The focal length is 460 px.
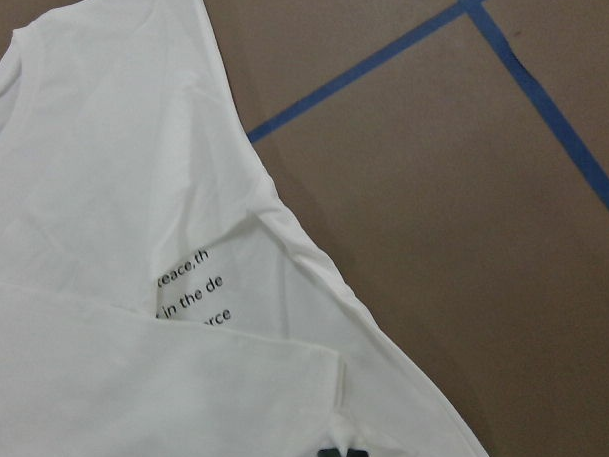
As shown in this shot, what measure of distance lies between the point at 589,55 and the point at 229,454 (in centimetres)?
31.8

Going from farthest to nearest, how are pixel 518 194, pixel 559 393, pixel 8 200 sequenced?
pixel 8 200 → pixel 518 194 → pixel 559 393

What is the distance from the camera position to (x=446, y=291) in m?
0.264

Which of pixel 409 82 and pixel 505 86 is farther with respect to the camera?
pixel 409 82

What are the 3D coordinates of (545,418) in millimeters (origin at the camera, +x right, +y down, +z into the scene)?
(122, 96, 234)

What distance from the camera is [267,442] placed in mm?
274

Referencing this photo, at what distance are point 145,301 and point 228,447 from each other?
11.6 centimetres

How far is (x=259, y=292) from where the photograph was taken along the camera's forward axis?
299 mm

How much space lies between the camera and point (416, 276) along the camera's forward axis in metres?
0.272

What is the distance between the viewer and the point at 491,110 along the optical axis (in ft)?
0.918

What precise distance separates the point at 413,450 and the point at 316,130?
20.5 cm

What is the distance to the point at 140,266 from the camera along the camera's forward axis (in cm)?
33.8

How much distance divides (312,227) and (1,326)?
10.69 inches

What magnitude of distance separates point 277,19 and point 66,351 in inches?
11.64

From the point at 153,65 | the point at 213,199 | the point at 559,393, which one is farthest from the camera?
the point at 153,65

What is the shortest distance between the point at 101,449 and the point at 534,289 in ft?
0.966

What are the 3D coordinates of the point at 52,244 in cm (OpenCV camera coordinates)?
(-20.4, 1.3, 37.4)

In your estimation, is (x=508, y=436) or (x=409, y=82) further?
(x=409, y=82)

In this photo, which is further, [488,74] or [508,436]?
[488,74]

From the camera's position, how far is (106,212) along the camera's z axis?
359 mm

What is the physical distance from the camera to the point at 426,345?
0.261m

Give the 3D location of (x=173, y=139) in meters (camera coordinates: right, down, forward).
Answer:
(-0.099, -0.067, 0.349)

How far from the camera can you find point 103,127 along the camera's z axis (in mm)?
383
